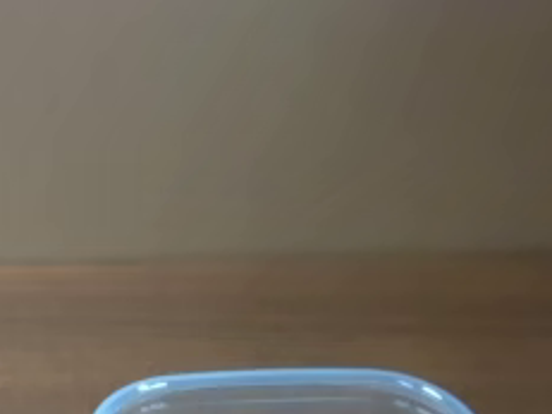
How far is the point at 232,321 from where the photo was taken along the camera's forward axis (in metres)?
0.54

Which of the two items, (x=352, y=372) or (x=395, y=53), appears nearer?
(x=352, y=372)

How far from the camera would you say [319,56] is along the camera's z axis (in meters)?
0.60

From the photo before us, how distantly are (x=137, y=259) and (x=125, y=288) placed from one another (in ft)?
0.18

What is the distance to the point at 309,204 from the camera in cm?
64.5

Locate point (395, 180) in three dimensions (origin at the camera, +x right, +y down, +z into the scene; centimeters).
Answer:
(9.2, -2.0, 65.4)

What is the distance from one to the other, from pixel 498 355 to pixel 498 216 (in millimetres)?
185

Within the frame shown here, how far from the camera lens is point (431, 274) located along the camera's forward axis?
644 mm

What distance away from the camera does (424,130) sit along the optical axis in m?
0.64

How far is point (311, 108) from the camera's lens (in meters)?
0.62

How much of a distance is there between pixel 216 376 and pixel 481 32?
0.39m

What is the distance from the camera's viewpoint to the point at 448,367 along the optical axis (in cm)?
50.9

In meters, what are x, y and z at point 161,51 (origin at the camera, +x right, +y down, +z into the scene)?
(-0.086, -0.114, 0.575)

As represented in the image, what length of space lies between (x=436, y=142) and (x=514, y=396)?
233mm

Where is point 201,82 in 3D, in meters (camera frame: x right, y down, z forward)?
(-0.057, -0.093, 0.591)

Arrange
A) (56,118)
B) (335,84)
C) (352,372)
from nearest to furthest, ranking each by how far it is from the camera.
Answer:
(352,372) < (56,118) < (335,84)

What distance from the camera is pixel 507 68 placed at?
0.64 m

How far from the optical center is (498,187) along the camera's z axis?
67.5cm

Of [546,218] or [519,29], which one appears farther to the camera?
[546,218]

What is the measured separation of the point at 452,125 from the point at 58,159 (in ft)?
1.01

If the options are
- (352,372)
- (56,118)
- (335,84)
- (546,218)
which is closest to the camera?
(352,372)

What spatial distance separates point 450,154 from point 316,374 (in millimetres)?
347

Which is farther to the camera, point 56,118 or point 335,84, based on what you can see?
point 335,84
